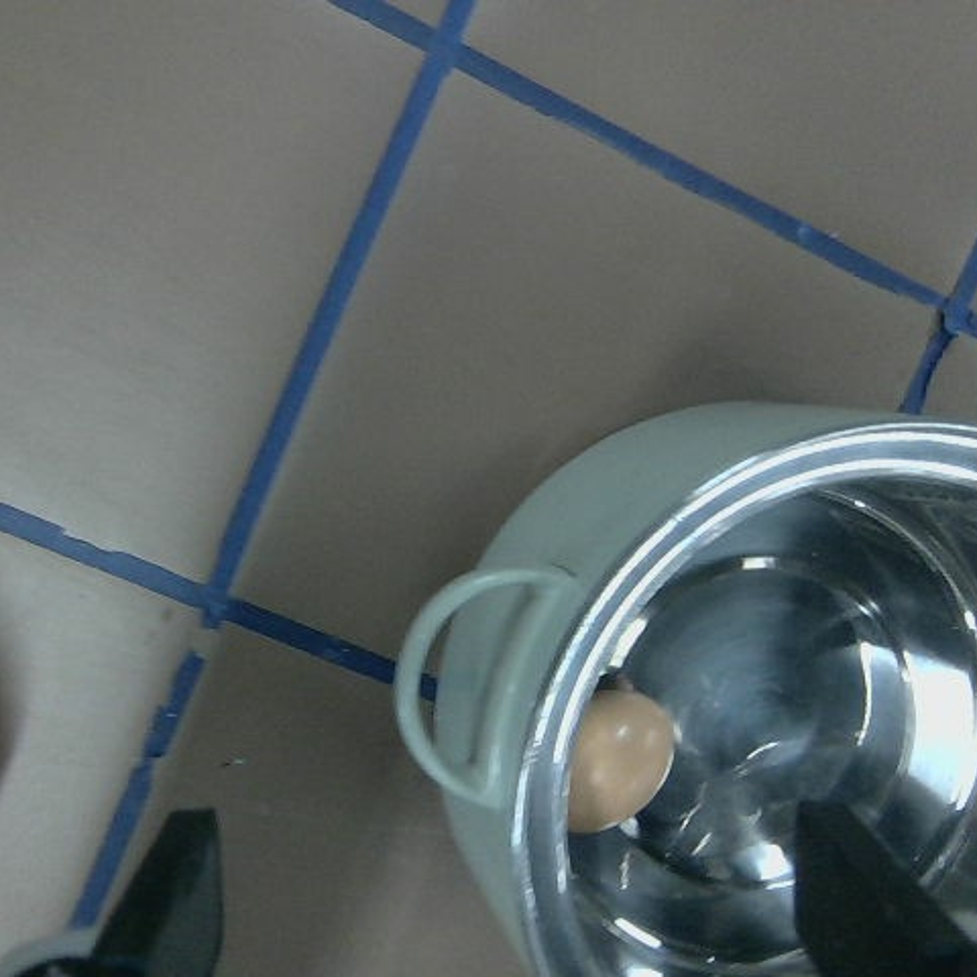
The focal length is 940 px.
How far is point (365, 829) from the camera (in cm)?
39.3
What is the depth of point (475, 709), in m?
0.29
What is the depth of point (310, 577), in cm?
38.2
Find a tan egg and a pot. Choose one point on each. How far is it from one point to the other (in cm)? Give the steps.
Tan egg: at (621, 758), depth ≈ 32.6 cm
Pot: at (835, 589), depth ≈ 36.9 cm
Difference in the image plane ≈ 10.7 cm
Depth difference = 36.9 - 32.6 = 4.3 cm
Total distance = sqrt(difference in the image plane^2 + depth difference^2) = sqrt(10.7^2 + 4.3^2) = 11.5 cm
